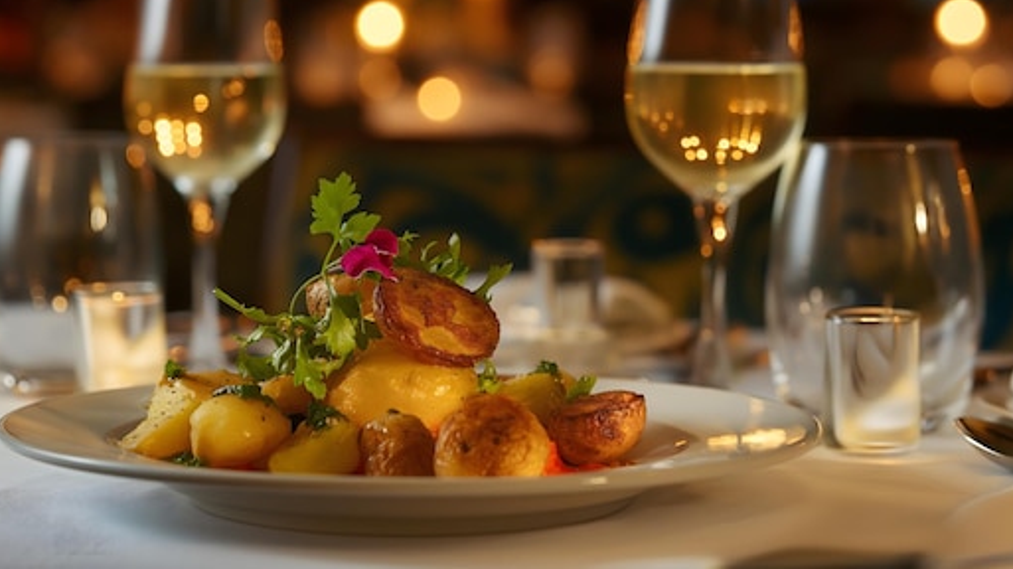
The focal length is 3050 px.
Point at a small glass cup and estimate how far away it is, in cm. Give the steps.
Pixel: (58, 247)
Edge pixels: (6, 384), (103, 133)
Size in pixels = √((103 - 6)² + (384 - 133)²) = 269 px
Real size ≈ 11.6 cm
Distance = focal length · real size / size in pixels = 3050 · 11.6 / 269 = 131.5 cm
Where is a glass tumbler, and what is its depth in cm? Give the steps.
Pixel: (875, 261)
Edge pixels: (863, 141), (923, 429)
Size in pixels = √((923 - 863)² + (429 - 141)²) = 294 px
Real size ≈ 11.6 cm
Distance = focal length · real size / size in pixels = 3050 · 11.6 / 294 = 120.3 cm
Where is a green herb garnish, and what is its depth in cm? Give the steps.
Pixel: (342, 309)
Edge pixels: (247, 376), (413, 234)
Size in pixels = √((413 - 247)² + (376 - 234)²) = 218 px
Real size ≈ 7.3 cm
Distance = focal length · real size / size in pixels = 3050 · 7.3 / 218 = 102.1 cm
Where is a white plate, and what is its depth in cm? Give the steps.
Pixel: (429, 504)
Edge pixels: (8, 445), (814, 439)
Size in pixels = √((814 - 8)² + (445 - 439)²) = 806 px
Real size ≈ 25.2 cm
Distance = focal length · real size / size in pixels = 3050 · 25.2 / 806 = 95.4 cm
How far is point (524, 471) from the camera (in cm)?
94.5
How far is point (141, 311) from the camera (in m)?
1.233
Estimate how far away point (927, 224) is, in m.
1.194
